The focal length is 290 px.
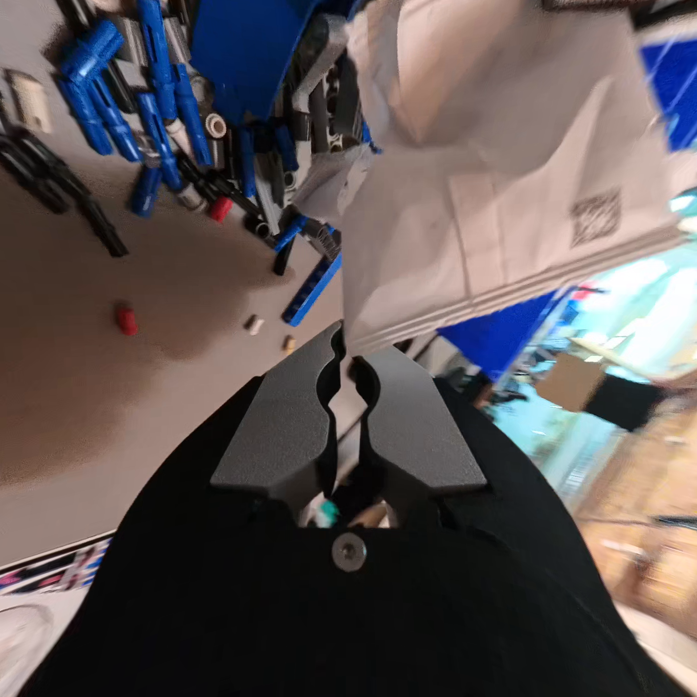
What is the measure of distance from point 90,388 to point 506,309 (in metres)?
0.298

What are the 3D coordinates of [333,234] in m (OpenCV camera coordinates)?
(-0.008, -0.062, 0.159)

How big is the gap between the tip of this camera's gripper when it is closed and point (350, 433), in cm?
28.8

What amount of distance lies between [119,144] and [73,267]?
0.133ft

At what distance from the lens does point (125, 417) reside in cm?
13.9

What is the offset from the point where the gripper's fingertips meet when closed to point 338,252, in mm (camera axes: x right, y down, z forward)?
(-6, -40, 13)

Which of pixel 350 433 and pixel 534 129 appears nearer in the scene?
pixel 534 129

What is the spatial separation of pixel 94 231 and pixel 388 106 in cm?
9.5

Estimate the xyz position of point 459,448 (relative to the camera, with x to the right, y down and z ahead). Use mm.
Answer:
(27, 25, 72)

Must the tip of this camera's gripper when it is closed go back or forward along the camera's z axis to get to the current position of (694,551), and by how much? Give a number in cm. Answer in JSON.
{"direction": "forward", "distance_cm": 334.9}

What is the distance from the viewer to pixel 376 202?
78mm

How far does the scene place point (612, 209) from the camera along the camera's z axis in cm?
7.1

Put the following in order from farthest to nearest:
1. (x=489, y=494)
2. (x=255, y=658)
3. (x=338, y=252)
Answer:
(x=338, y=252) → (x=489, y=494) → (x=255, y=658)

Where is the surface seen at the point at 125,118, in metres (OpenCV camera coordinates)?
(-0.063, -0.065, 0.083)

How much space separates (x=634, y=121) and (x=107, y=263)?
0.152 meters

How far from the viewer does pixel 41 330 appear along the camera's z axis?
9.7cm

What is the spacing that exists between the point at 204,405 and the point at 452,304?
152 mm

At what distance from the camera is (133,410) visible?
0.458 feet

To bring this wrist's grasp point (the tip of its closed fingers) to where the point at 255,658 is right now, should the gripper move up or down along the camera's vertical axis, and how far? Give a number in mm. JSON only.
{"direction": "down", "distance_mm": 56}

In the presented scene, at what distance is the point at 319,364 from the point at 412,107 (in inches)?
3.08

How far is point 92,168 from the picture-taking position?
3.28 inches

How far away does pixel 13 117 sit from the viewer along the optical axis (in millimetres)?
69

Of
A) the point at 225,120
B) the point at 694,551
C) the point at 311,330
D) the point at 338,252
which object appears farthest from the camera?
the point at 694,551

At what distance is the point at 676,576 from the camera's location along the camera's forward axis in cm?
347.1

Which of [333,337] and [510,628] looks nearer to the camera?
[510,628]

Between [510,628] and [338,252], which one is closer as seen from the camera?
[510,628]

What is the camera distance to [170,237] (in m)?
0.108
